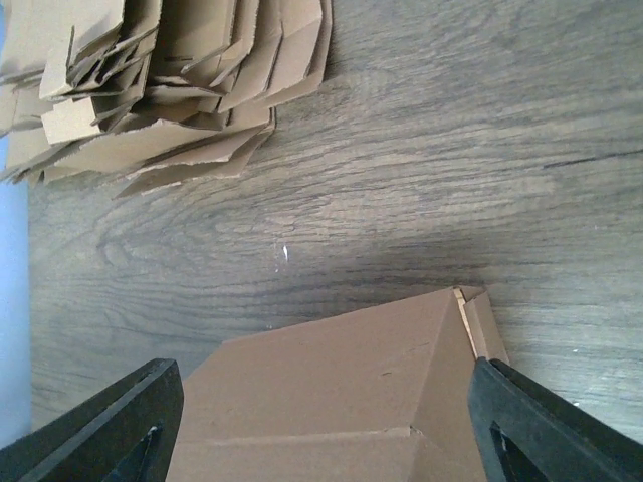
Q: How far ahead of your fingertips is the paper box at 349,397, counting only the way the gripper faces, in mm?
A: 42 millimetres from the fingertips.
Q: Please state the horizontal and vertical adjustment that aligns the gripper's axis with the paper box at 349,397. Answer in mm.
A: It's 9 millimetres right and 49 millimetres down in the gripper's frame.
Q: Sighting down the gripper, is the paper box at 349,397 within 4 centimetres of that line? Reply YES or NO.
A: NO
